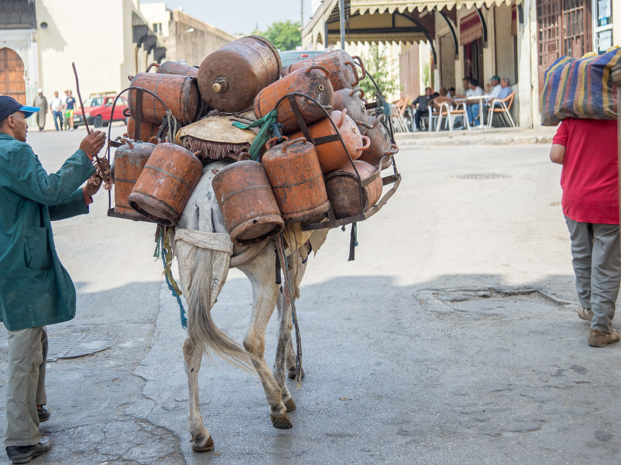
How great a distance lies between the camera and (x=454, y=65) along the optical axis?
21.4 metres

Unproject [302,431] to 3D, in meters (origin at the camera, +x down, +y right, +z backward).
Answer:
(1.04, -0.04, -3.33)

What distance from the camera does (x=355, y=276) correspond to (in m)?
6.40

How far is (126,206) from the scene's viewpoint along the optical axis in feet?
10.5

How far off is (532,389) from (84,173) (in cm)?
272

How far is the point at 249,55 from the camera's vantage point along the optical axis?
11.0ft

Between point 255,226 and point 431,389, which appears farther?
point 431,389

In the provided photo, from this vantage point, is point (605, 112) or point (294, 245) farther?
point (605, 112)

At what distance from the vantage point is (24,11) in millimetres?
31344

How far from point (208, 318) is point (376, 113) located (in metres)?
1.68

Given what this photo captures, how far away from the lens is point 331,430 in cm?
331

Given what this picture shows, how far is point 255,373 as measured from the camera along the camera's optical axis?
3330 mm

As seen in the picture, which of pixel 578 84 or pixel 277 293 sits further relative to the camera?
pixel 578 84

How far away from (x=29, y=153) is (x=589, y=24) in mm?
11875

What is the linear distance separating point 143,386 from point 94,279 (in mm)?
2988

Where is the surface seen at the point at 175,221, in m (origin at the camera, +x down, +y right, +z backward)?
(-0.05, -0.66, -3.15)

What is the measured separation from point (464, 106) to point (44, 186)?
13634 millimetres

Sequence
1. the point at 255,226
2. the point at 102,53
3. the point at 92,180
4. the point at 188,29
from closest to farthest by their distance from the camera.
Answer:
the point at 255,226 → the point at 92,180 → the point at 102,53 → the point at 188,29

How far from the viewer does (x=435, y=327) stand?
16.0ft

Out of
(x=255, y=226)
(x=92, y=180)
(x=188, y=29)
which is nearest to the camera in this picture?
(x=255, y=226)

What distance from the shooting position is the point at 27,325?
3119 millimetres

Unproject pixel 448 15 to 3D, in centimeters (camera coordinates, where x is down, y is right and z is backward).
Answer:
(-658, 419, -1940)

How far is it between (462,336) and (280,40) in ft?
249
